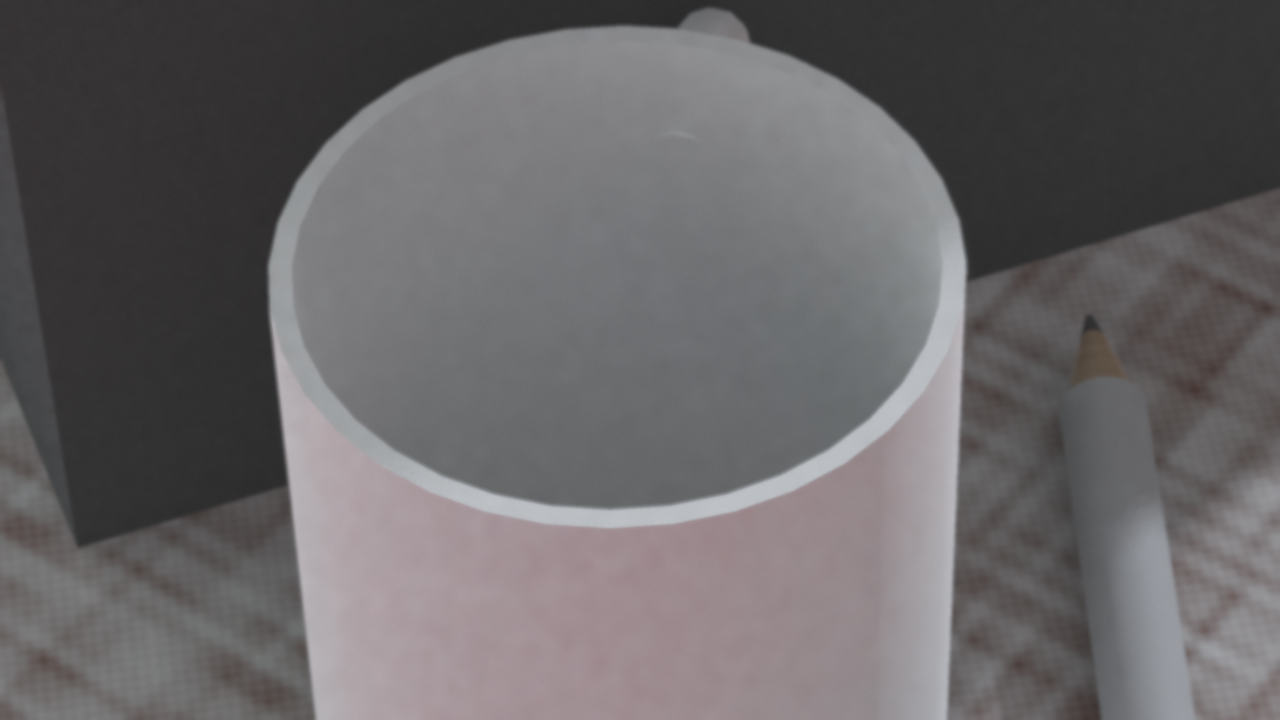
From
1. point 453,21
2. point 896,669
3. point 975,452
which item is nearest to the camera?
point 896,669

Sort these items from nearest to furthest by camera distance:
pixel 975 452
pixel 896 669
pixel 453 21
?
pixel 896 669 → pixel 453 21 → pixel 975 452

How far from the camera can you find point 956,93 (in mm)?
734

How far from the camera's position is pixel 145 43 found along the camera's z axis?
0.664 m

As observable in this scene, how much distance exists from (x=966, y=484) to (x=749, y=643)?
0.131 meters

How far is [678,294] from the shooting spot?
687 millimetres

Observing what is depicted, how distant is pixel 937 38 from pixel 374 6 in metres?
0.097

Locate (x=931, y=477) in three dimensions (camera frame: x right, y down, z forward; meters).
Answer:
(0.038, 0.015, 0.623)

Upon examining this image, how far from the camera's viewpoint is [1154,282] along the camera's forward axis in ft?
2.514

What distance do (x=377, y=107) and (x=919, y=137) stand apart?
0.407 feet

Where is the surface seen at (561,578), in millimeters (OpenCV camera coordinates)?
(-10, 28, 599)

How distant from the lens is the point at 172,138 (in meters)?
0.679

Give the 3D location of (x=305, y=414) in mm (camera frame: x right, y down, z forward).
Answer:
(-43, 7, 611)

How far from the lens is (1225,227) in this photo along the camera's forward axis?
0.774 metres

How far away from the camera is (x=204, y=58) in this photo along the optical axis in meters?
0.670

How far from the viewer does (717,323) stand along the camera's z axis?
68.9 centimetres

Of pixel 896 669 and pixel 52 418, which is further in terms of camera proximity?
pixel 52 418

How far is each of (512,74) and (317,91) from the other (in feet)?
0.139

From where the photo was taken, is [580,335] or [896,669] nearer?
[896,669]

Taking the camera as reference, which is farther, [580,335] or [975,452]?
[975,452]

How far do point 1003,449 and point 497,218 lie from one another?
11.1 centimetres

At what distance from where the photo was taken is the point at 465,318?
0.682 m

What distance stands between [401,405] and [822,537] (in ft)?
0.324
